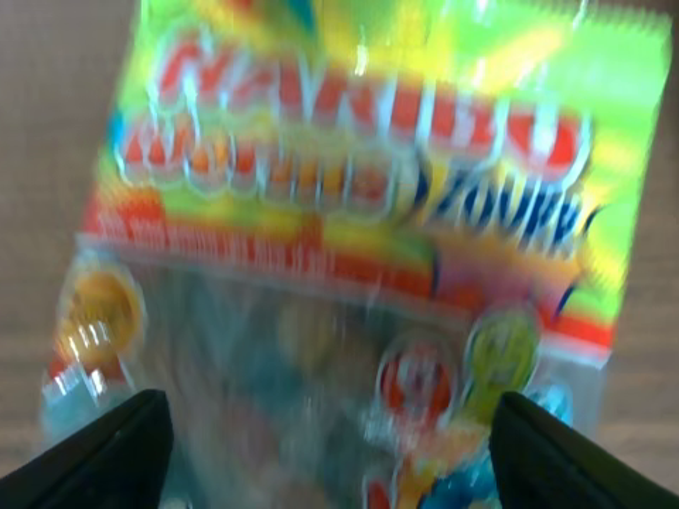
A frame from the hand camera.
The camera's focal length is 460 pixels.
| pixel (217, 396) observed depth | 10.1 centimetres |
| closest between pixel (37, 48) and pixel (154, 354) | Pixel (154, 354) |
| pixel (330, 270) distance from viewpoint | 10.2 centimetres |
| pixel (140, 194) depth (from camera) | 10.5 centimetres |
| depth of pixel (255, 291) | 10.2 centimetres |
